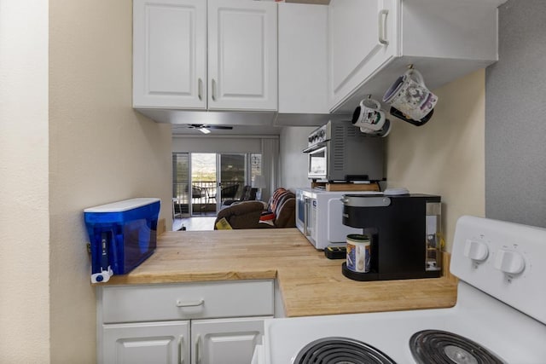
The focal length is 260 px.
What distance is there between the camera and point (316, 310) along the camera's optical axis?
2.40 ft

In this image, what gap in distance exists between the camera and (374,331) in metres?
0.64

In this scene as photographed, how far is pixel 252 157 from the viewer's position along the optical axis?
739cm

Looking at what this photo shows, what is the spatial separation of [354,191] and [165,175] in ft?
4.42

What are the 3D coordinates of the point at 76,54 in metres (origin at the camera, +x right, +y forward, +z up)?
(-0.69, 0.92, 0.45)

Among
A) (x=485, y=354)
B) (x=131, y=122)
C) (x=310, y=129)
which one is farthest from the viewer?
(x=310, y=129)

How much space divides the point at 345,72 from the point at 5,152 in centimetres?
123

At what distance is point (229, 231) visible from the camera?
67.9 inches

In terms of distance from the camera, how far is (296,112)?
1.42 m

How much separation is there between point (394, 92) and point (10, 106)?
120cm

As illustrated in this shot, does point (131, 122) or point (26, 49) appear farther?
point (131, 122)

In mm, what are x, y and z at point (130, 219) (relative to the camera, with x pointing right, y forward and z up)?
(-561, 1030, -148)

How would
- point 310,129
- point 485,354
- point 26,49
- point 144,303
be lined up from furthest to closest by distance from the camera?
1. point 310,129
2. point 144,303
3. point 26,49
4. point 485,354

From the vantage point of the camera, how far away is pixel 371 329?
0.65 meters

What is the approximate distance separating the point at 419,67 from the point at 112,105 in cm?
123

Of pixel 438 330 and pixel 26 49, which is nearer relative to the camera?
pixel 438 330

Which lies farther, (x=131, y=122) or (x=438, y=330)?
(x=131, y=122)

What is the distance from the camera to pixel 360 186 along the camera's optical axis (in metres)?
1.41

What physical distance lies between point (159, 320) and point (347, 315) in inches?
29.5

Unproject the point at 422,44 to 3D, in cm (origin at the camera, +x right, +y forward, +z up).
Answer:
(43, 75, 40)

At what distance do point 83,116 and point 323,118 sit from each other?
3.87 feet

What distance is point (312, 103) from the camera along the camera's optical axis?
141cm

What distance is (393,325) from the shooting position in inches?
26.2
